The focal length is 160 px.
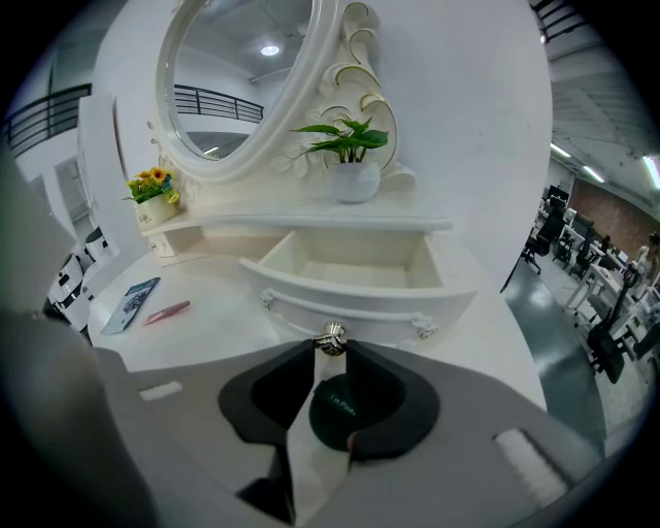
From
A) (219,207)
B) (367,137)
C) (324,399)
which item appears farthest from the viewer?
(219,207)

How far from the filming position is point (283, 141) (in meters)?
0.213

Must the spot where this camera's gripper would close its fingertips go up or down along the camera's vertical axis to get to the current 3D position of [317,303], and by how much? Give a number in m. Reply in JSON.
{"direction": "up", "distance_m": 0.025}

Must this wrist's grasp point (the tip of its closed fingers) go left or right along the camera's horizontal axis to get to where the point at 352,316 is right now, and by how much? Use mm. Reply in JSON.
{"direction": "right", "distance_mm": 22}

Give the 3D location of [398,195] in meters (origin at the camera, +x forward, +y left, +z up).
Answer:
(0.206, -0.100, 0.098)

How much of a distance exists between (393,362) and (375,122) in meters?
0.270

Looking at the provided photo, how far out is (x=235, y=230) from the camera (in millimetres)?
347

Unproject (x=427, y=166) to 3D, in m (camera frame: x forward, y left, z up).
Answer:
(0.199, -0.153, 0.152)

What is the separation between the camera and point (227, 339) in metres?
0.141

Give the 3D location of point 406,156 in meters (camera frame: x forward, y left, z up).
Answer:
(0.198, -0.118, 0.165)

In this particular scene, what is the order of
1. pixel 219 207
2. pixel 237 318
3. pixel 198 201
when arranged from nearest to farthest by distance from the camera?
pixel 237 318, pixel 219 207, pixel 198 201

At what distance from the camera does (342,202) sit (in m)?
0.169

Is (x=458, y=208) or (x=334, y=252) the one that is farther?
(x=458, y=208)

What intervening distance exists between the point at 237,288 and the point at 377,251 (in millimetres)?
199

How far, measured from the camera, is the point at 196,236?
36.2cm

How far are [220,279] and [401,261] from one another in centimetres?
27.1

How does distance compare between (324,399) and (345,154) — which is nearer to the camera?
(324,399)

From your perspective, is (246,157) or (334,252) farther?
(246,157)

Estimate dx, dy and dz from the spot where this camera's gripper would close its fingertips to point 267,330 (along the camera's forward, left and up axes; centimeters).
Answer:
(4.6, 6.0, -2.0)

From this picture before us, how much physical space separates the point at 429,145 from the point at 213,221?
350 millimetres

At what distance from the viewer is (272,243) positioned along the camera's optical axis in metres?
0.301

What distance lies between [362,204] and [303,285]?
11.5 cm

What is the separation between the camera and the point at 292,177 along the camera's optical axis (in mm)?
252

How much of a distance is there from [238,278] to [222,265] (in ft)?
0.232

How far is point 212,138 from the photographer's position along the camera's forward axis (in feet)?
0.818

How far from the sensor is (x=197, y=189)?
0.310 m

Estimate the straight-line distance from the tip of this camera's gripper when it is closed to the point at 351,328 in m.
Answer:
0.023
